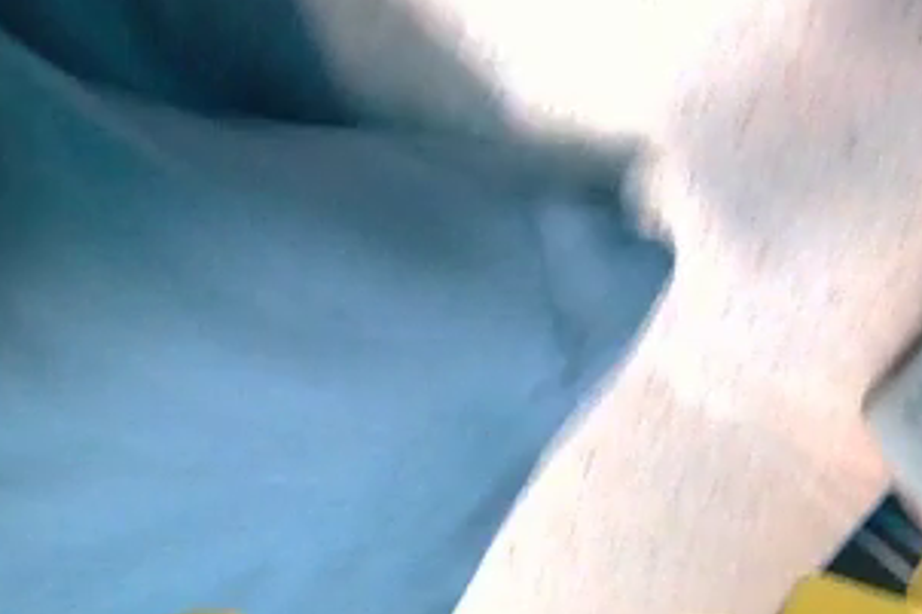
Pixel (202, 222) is 1.6 cm above the work surface.
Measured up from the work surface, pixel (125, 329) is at 1.9 cm.
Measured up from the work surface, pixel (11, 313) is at 1.7 cm.
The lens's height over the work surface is 14.1 cm.
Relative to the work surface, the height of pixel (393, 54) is 0.0 cm.
